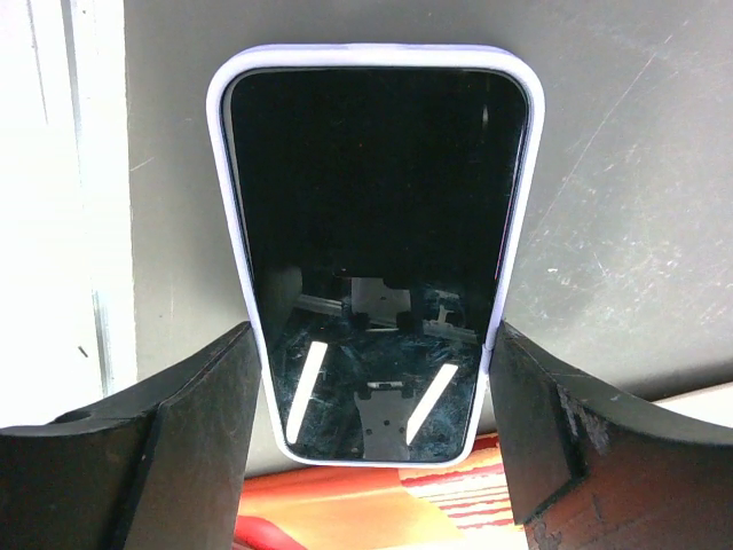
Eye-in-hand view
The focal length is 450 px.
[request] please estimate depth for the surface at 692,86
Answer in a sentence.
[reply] The estimated depth of the surface at 692,86 from the camera is 10.0 centimetres.
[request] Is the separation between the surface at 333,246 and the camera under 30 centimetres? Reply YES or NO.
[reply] YES
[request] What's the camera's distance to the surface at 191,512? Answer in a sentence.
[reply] Measured from the camera, the surface at 191,512 is 8.9 centimetres away.
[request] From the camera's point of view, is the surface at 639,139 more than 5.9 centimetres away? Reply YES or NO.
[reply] YES
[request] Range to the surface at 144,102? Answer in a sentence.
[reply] Looking through the camera, the surface at 144,102 is about 11.4 centimetres away.
